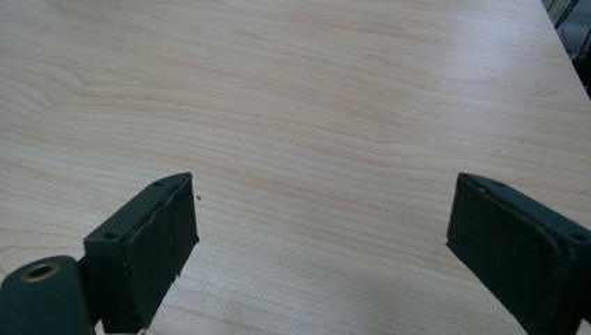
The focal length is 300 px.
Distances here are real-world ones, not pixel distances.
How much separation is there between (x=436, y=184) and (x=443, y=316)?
6.8 cm

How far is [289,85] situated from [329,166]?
79mm

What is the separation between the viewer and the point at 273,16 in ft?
0.946

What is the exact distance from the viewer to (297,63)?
0.237 m

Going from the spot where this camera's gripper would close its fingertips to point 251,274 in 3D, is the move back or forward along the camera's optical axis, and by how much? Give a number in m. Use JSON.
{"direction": "forward", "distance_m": 0.018}

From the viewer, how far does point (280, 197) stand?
0.157 m

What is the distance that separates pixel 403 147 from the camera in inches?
7.12

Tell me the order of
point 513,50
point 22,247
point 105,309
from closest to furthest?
point 105,309 → point 22,247 → point 513,50

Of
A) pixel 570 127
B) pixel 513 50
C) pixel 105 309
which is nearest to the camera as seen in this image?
pixel 105 309

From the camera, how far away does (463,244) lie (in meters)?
0.090

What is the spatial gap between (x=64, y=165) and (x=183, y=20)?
0.179 m

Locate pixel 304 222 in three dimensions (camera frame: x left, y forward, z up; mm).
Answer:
(-5, 148, -27)

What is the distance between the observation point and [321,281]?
129 millimetres

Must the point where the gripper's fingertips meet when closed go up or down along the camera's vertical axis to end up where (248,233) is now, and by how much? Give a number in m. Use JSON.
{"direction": "down", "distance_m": 0.025}

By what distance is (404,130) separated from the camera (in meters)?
0.190

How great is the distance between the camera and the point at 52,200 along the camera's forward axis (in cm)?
15.3

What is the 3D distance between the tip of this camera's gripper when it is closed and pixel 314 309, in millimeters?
52

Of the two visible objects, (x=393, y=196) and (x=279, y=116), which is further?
(x=279, y=116)

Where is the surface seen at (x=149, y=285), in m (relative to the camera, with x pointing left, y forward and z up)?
(0.033, 0.069, -0.027)

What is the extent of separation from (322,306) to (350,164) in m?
0.079

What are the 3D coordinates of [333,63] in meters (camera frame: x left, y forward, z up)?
(-0.030, 0.238, 0.081)

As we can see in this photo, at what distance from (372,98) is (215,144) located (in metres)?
0.111

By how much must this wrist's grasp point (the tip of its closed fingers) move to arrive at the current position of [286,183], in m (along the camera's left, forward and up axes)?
(0.013, 0.050, -0.002)

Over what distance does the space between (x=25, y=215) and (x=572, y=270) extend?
206 mm

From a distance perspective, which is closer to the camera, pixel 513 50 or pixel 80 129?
pixel 80 129

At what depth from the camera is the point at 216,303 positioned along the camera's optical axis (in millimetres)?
123

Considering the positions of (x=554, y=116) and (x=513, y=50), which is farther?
(x=513, y=50)
